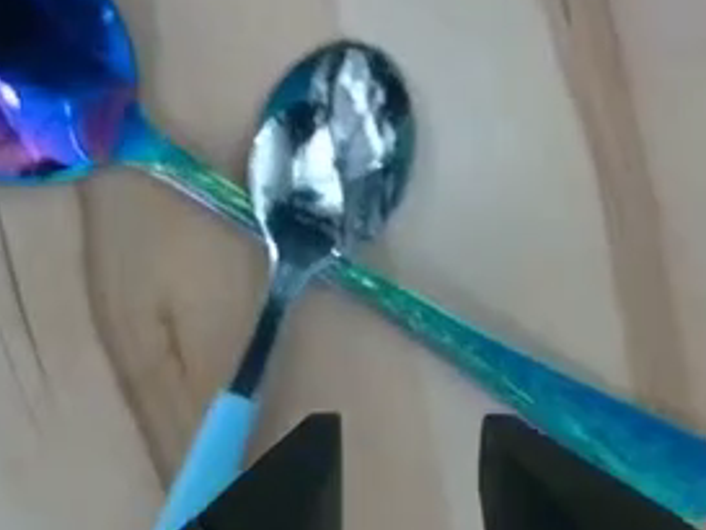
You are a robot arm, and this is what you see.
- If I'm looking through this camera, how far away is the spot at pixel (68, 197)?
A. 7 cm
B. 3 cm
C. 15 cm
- C.
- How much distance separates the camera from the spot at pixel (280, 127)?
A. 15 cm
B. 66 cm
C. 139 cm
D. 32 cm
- A.
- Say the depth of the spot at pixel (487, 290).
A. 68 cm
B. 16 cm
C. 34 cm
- B.
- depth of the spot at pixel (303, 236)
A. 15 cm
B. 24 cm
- A.
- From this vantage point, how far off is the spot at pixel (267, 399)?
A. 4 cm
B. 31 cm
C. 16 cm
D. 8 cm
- C.
